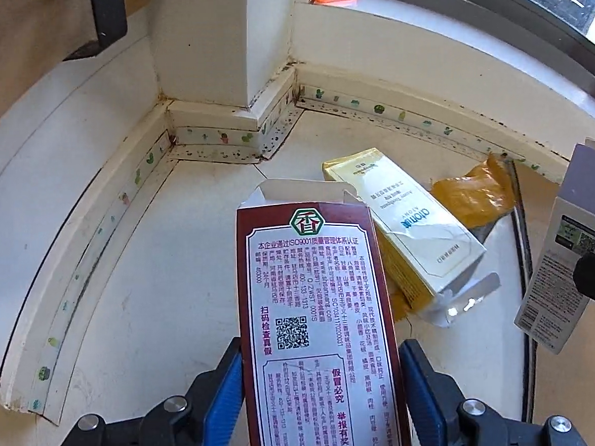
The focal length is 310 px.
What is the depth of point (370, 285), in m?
0.12
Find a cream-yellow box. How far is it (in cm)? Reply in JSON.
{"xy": [413, 238], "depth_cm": 18.5}
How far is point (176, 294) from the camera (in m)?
0.19
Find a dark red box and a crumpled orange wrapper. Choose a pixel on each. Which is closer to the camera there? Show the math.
Dark red box: at (317, 329), depth: about 10.9 cm
Crumpled orange wrapper: at (472, 193), depth: about 21.0 cm
Compare the depths: 10.9 < 21.0
Closer to the camera: dark red box
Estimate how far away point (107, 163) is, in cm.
19.0
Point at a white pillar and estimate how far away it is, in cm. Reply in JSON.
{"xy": [226, 26], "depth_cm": 16.4}
